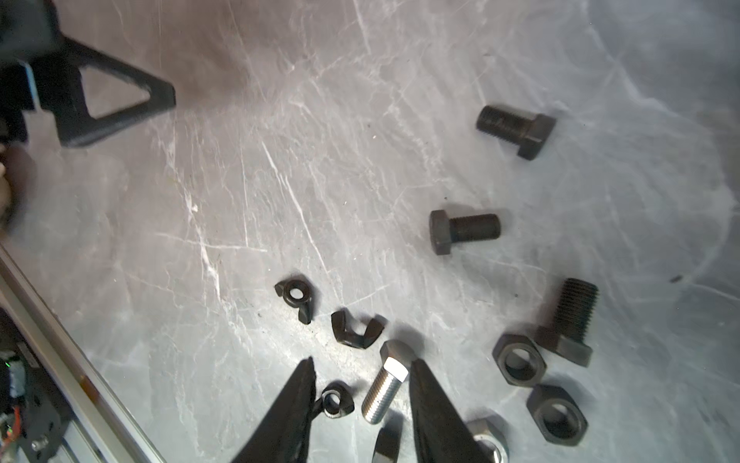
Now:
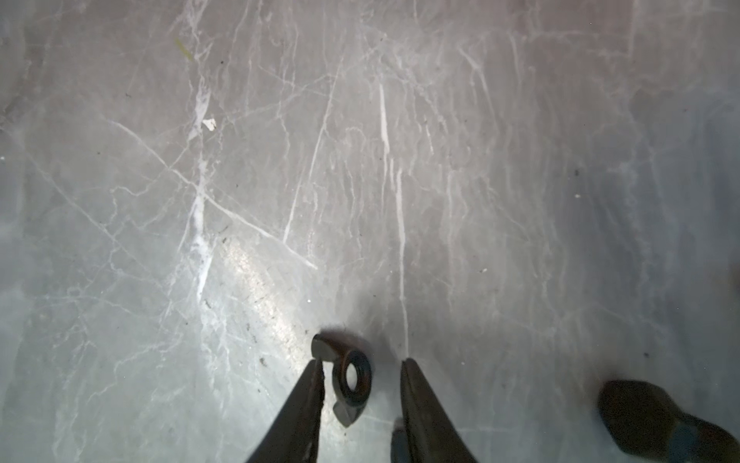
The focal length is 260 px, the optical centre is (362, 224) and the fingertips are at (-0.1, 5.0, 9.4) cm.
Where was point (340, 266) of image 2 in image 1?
[277, 243]
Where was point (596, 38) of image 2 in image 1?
[350, 55]
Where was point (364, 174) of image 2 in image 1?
[271, 189]
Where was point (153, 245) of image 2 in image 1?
[190, 284]
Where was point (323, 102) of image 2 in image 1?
[240, 166]
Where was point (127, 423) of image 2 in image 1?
[208, 385]
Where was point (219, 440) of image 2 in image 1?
[254, 370]
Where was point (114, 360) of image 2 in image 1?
[192, 354]
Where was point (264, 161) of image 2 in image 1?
[224, 211]
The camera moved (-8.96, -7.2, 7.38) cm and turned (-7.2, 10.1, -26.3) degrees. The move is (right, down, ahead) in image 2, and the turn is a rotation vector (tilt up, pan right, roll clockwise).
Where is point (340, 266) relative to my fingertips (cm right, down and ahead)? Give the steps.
In image 1: (277, 243)
Lens distortion: small
Corrected for the turn = (277, 243) rotated by (7.2, -10.1, 26.3) degrees = (231, 157)
Shift in x = 231 - 340 = -109 px
Pixels from centre = 231 - 362 = -131 px
Depth = (focal length × move right - pixels from centre × move ahead) / shift = (260 × (-8.96) - (-131) × 7.38) / (-109) = (-2329.6 - (-966.78)) / (-109) = -1362.82 / (-109) = 12.5 cm
Right of the camera = (x - centre x) × depth / focal length = (340 - 362) × 12.5 / 260 = -1.1 cm
Down from the camera = (y - centre y) × depth / focal length = (266 - 224) × 12.5 / 260 = 2.0 cm
From the fingertips = (right, down, depth) - fingertips = (-1.1, 2.0, 12.5) - (-0.1, 5.0, 9.4) = (-1.0, -3.0, 3.1) cm
Would the fingertips close on that exact spot? no
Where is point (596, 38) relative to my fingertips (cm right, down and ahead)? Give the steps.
In image 1: (350, 55)
Lens distortion: small
Corrected for the turn = (350, 55) rotated by (7.2, -10.1, 26.3) degrees = (394, 9)
Shift in x = 394 - 596 = -202 px
Pixels from centre = 394 - 362 = 32 px
Depth = (focal length × move right - pixels from centre × move ahead) / shift = (260 × (-8.96) - 32 × 7.38) / (-202) = (-2329.6 - 236.16) / (-202) = -2565.76 / (-202) = 12.7 cm
Right of the camera ≈ 11.5 cm
Down from the camera ≈ -8.5 cm
From the fingertips = (right, down, depth) - fingertips = (11.5, -8.5, 12.7) - (-0.1, 5.0, 9.4) = (11.6, -13.5, 3.3) cm
Would the fingertips close on that exact spot? no
